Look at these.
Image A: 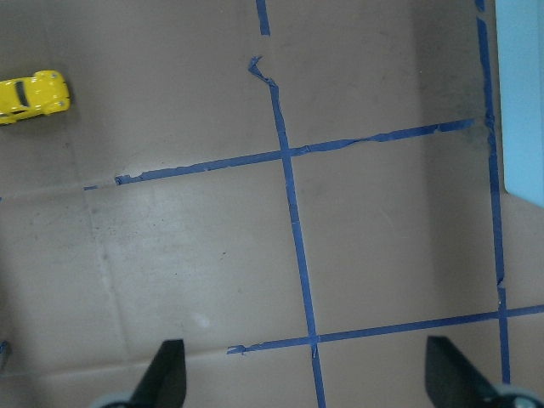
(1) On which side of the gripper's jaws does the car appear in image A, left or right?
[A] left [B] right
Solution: A
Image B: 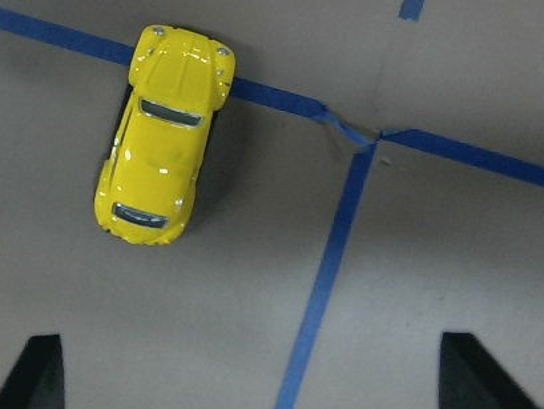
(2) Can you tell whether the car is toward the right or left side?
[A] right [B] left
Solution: B
